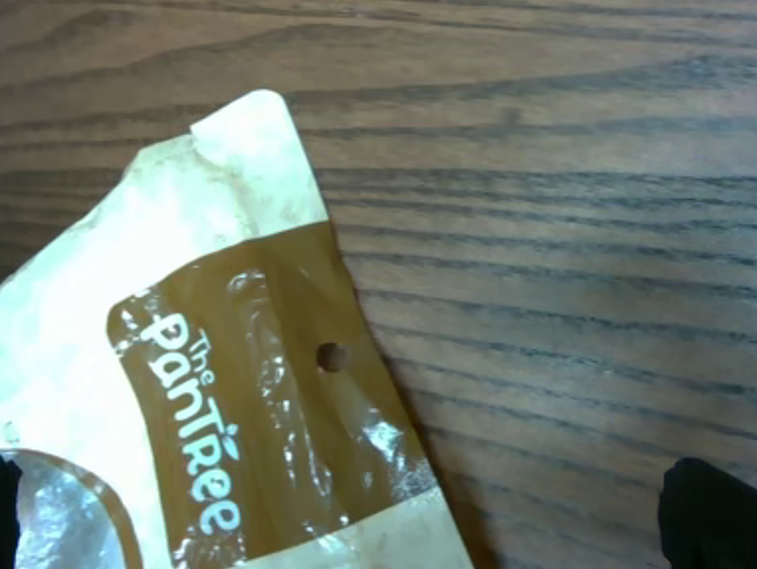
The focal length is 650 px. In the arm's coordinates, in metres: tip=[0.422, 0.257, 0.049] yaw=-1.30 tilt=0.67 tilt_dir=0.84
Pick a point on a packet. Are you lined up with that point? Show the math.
Packet: pixel (159, 365)
Going straight down, the gripper lands at: (452, 437)
Offset right in the image ~ -0.067 m
Offset up in the image ~ 0.016 m
Image right, in the arm's axes = (cos(yaw), sin(yaw)) = (cos(-1.30), sin(-1.30)) = (0.267, -0.964)
Image up, in the arm's axes = (-sin(yaw), cos(yaw)) = (0.964, 0.267)
Move = offset right * image right + offset up * image up = -0.067 * (0.267, -0.964) + 0.016 * (0.964, 0.267) = (-0.002, 0.069) m
New position = tip + move = (0.422, 0.257) + (-0.002, 0.069) = (0.420, 0.326) m
Distance to move = sqrt((-0.002)**2 + 0.069**2) = 0.069 m
Lined up (within 0.02 m)? 0.069 >= 0.02, so no
